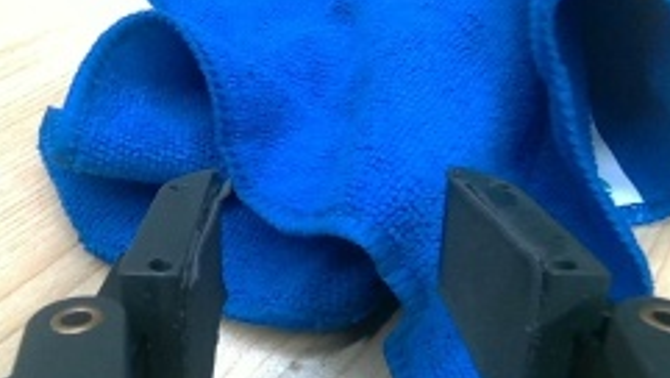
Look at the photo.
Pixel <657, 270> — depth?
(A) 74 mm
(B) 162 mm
B
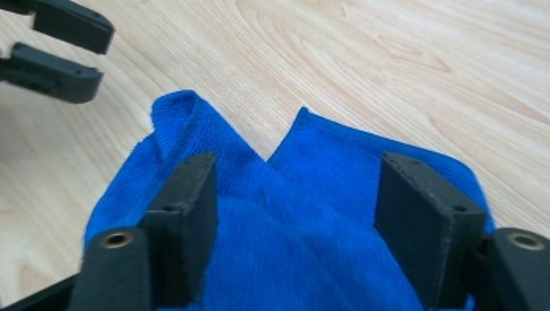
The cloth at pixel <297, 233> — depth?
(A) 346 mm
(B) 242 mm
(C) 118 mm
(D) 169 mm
D
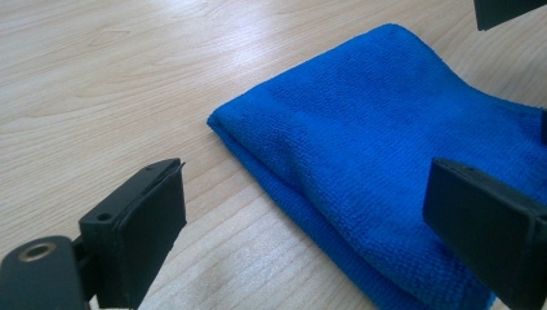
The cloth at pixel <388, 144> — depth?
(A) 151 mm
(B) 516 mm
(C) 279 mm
A
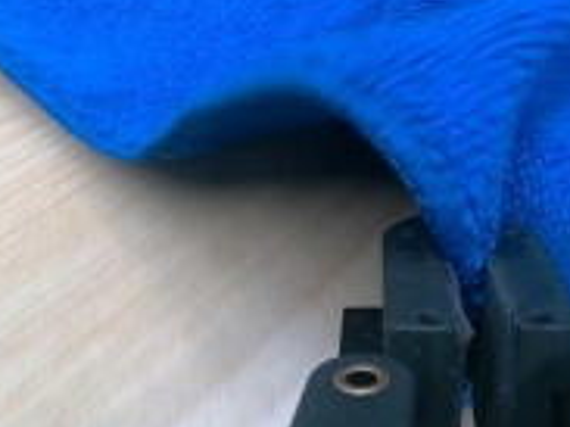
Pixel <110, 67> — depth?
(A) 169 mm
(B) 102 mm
A
